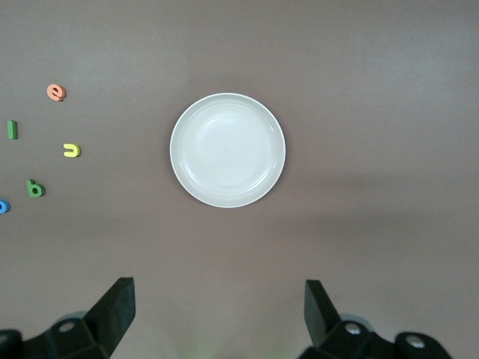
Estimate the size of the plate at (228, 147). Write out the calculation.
True span ≈ 19.8 cm
Edge pixels: (170, 150), (285, 150)
Span in the image = 285 − 170 = 115 px
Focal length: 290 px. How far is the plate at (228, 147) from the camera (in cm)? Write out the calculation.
Depth = focal length × true span / span in the image = 290 × 19.8 / 115 = 49.9 cm
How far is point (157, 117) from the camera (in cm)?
50.4
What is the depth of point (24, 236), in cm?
55.3
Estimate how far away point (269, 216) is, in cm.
54.7
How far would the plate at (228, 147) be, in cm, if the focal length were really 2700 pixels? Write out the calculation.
Depth = focal length × true span / span in the image = 2700 × 19.8 / 115 = 464.9 cm
